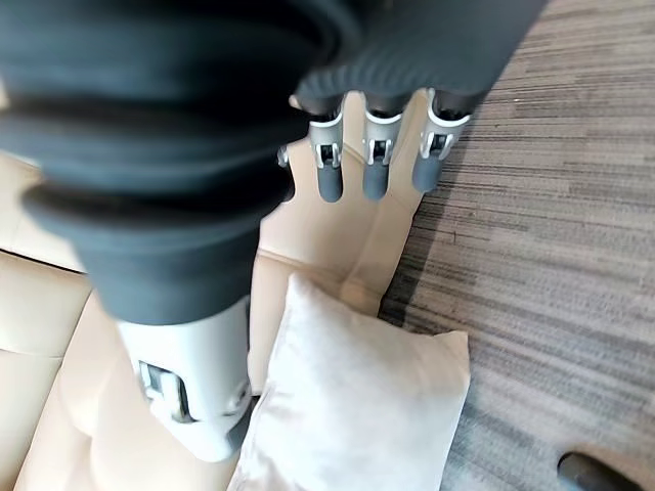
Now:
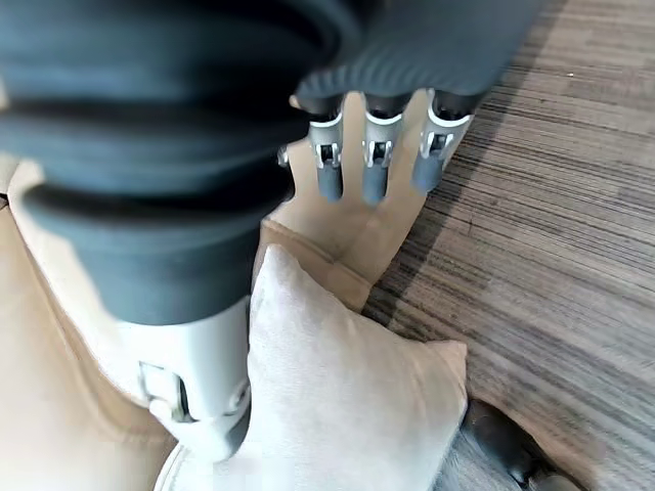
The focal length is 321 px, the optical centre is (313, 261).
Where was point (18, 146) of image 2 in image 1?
on the gripper
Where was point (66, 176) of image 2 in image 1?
on the gripper
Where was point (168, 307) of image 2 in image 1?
on the gripper
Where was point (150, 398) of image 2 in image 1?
on the gripper
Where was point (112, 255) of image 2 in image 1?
on the gripper
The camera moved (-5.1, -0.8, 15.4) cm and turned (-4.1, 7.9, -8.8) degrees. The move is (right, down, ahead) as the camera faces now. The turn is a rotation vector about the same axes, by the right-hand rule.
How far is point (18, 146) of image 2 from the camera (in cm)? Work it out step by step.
Match in image 1: it moves with the camera, so can't triangulate
Estimated depth ≈ 5.1 cm
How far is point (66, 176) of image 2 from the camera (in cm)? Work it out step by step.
Match in image 1: it moves with the camera, so can't triangulate
Estimated depth ≈ 5.4 cm
